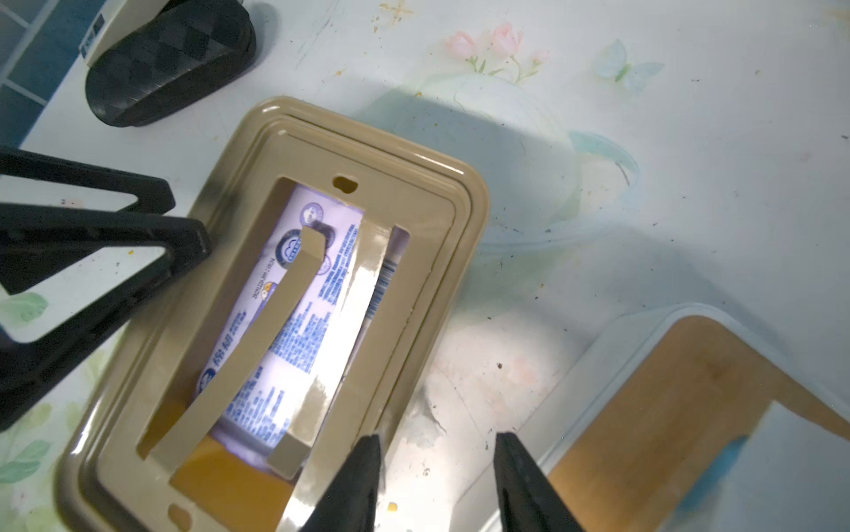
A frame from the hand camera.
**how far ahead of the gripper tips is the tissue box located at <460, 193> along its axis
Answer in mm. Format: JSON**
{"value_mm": 82}

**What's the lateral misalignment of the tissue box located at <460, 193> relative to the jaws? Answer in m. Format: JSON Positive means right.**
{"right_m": 0.014}

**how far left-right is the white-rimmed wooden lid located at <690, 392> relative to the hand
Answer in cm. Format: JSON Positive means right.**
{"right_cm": 11.2}

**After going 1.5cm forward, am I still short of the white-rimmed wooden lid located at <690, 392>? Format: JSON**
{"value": true}

